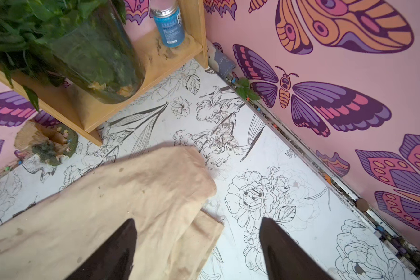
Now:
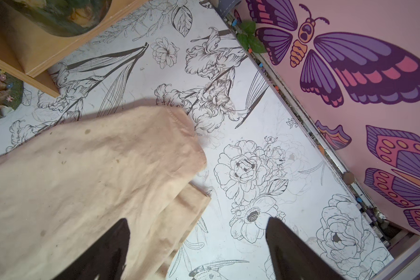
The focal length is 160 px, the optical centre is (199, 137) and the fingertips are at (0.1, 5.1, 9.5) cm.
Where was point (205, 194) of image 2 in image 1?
[218, 221]
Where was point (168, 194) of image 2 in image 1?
[184, 217]
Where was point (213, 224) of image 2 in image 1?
[227, 253]
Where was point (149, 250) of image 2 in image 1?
out of view
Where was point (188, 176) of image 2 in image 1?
[201, 200]
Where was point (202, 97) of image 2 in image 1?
[210, 137]
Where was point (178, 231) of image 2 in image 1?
[195, 258]
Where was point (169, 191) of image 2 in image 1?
[185, 214]
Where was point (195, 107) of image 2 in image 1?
[205, 146]
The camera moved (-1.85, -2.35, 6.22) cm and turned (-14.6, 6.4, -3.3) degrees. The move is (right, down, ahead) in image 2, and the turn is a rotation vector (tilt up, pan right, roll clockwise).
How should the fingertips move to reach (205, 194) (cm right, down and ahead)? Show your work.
Same point in image 1: (218, 221)
Lens distortion: small
Corrected for the turn = (218, 221) rotated by (14.6, -6.4, 3.3) degrees = (196, 174)
Disparity in y = 174 - 194 = -20 px
Pixels from centre = 174 - 137 = 37 px
Depth = (focal length · move down - pixels from centre · move ahead) / disparity = (160 · (-2.35) - 37 · 6.22) / (-20) = (-376 - 230.14) / (-20) = -606.14 / (-20) = 30.3 cm
Right of the camera ≈ 1.1 cm
Down from the camera ≈ 10.1 cm
From the fingertips = (right, down, depth) - fingertips = (1.1, 10.1, 30.3) - (0.1, 5.1, 9.5) = (1.0, 5.0, 20.8) cm
Between the fingers? no
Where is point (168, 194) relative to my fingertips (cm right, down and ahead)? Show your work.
Same point in image 1: (184, 217)
Lens distortion: small, but non-square pixels can throw off triangulation
Depth ≈ 28.4 cm
Right of the camera ≈ -5.6 cm
Down from the camera ≈ 9.5 cm
From the fingertips = (right, down, depth) - fingertips = (-5.6, 9.5, 28.4) - (0.1, 5.1, 9.5) = (-5.7, 4.4, 18.9) cm
Between the fingers? no
